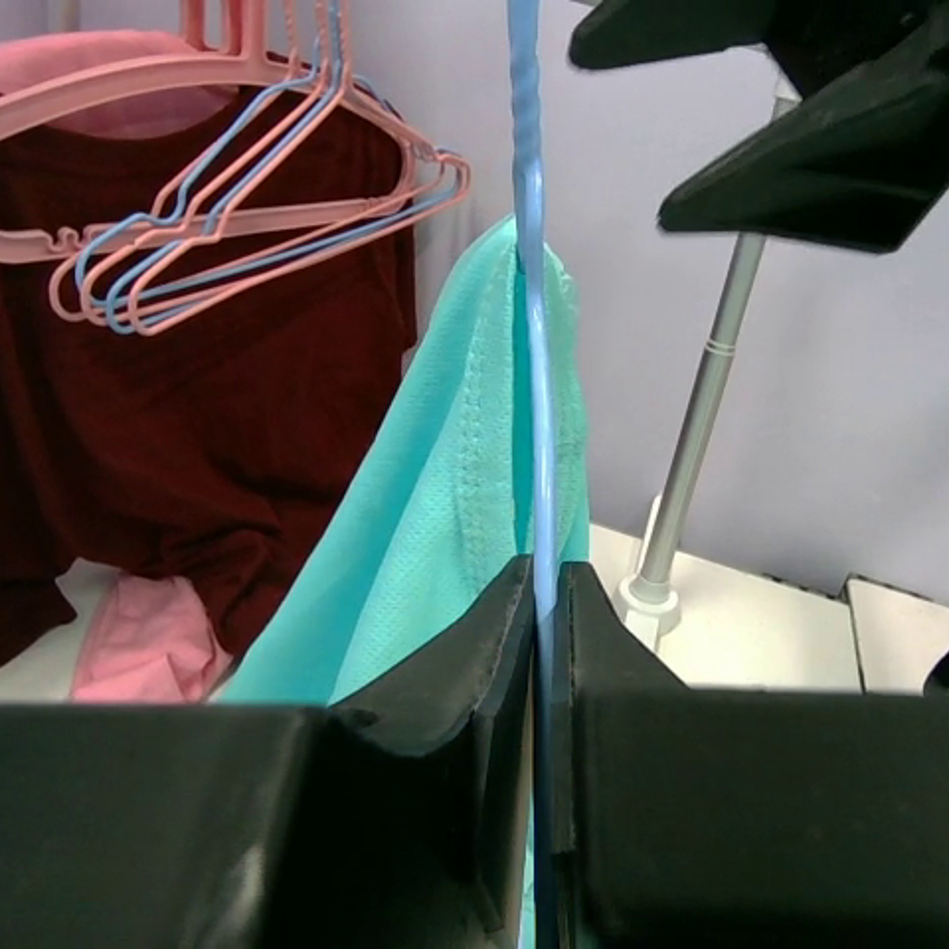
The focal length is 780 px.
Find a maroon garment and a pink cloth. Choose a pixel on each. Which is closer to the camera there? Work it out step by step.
Maroon garment: pixel (192, 453), depth ~ 55.8 cm
Pink cloth: pixel (153, 651), depth ~ 50.4 cm
Depths: 50.4 < 55.8
Closer to the camera: pink cloth
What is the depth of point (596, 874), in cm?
3.0
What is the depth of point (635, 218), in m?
0.724
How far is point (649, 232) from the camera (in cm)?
72.7
